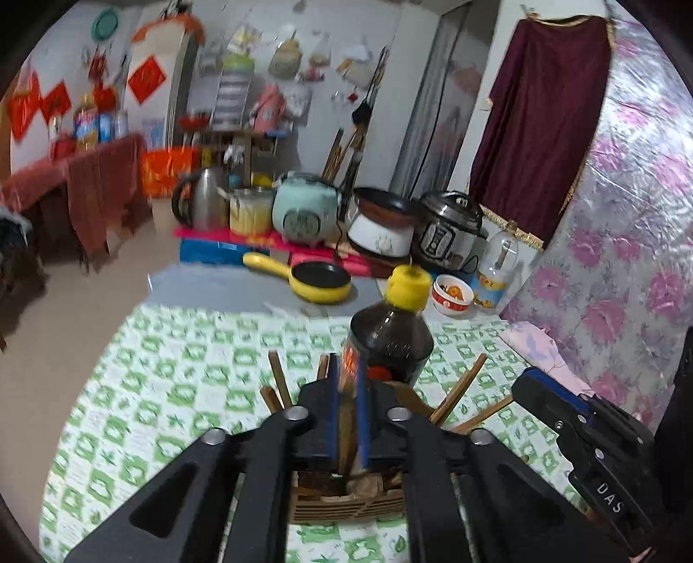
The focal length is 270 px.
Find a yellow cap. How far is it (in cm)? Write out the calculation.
Position in the image: (410, 284)
Endpoints: (388, 281), (428, 293)
Size in the image = sqrt((428 - 388)^2 + (293 - 281)^2) = 42 px
True size: about 3.2 cm
Depth = focal length * true size / size in the image = 270 * 3.2 / 42 = 20.6 cm
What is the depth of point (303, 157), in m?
2.084
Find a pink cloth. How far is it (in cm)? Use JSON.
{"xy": [523, 337], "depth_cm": 58.8}
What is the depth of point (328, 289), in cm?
61.0
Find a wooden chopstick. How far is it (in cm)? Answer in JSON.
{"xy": [441, 413], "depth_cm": 21.4}
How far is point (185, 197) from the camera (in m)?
0.767
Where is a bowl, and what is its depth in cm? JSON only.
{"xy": [451, 305], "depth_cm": 66.2}
